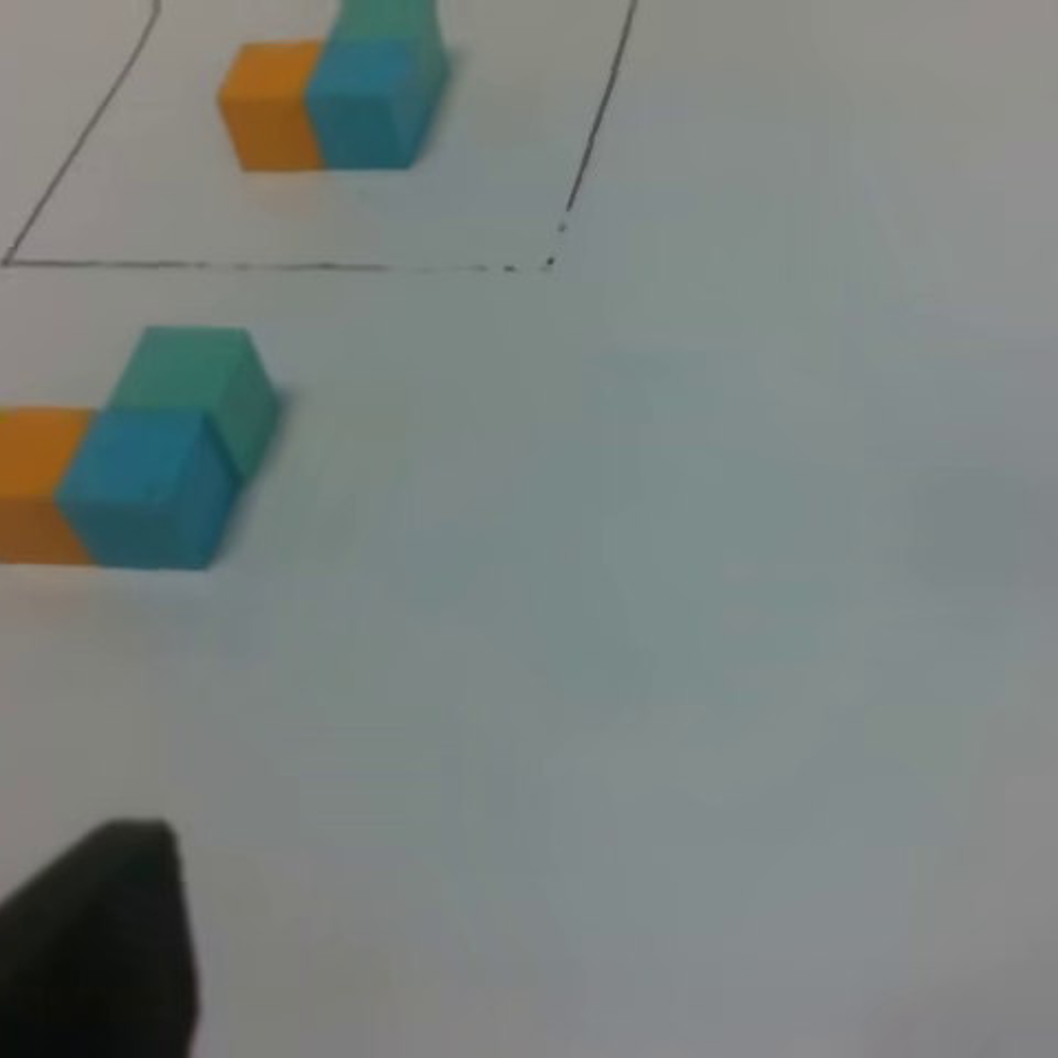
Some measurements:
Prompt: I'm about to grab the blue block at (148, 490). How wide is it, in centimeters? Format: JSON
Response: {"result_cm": 5.8}

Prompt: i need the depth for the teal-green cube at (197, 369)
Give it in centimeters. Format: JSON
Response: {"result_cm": 45.8}

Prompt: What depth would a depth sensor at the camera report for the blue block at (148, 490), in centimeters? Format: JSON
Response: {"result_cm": 42.6}

